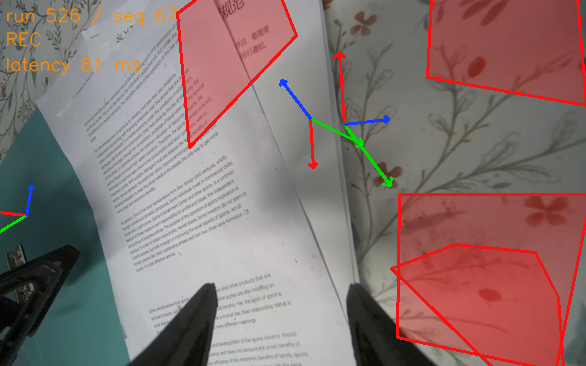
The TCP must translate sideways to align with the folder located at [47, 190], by 28.2 centimetres to the left.
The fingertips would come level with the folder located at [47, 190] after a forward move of 15.8 centimetres.
